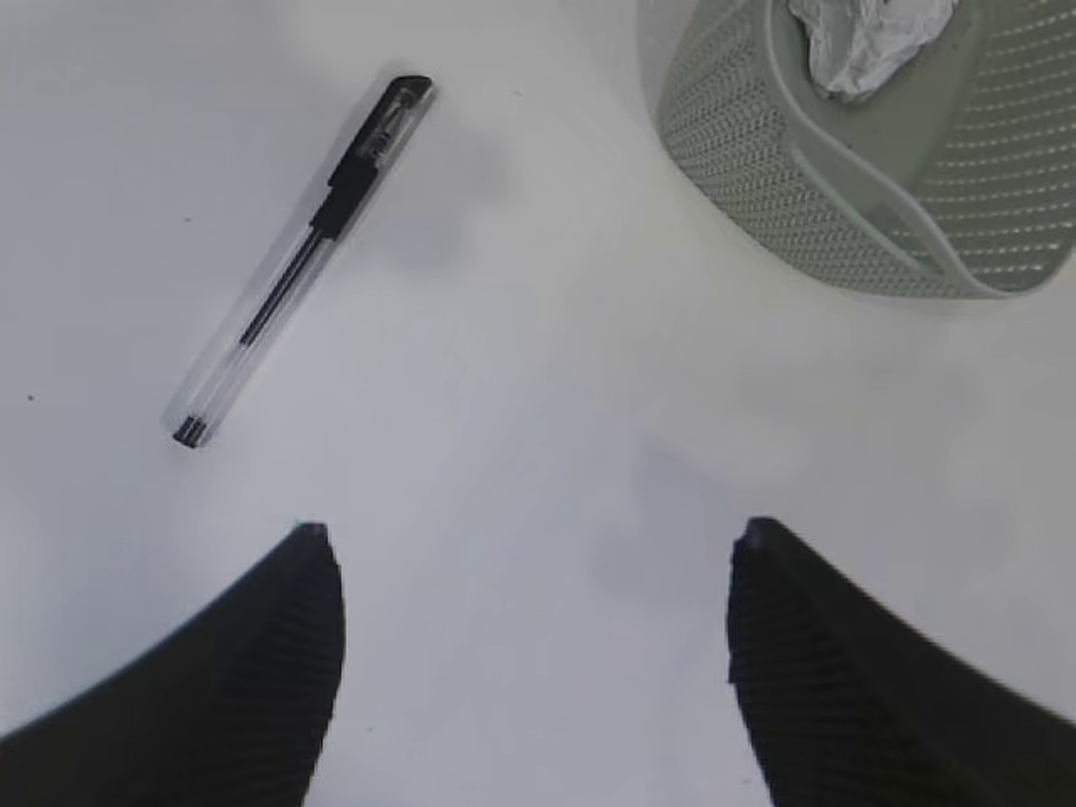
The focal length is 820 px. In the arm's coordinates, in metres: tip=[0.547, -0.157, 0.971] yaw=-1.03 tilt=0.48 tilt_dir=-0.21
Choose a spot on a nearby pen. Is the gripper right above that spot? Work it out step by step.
Nearby pen: at (300, 256)
Where the gripper would land: (349, 406)
Error right in the picture ≈ -0.014 m
Error up in the picture ≈ 0.052 m
Picture right, in the arm's axes = (cos(yaw), sin(yaw)) = (cos(-1.03), sin(-1.03)) = (0.515, -0.857)
Picture up, in the arm's axes = (-sin(yaw), cos(yaw)) = (0.857, 0.515)
Move = error right · picture right + error up · picture up = -0.014 · (0.515, -0.857) + 0.052 · (0.857, 0.515) = (0.037, 0.039) m
Goal = tip + move = (0.547, -0.157) + (0.037, 0.039) = (0.584, -0.118) m
Length of the move = √(0.037² + 0.039²) = 0.054 m
Lined up (within 0.02 m)? 0.054 ≥ 0.02, so no
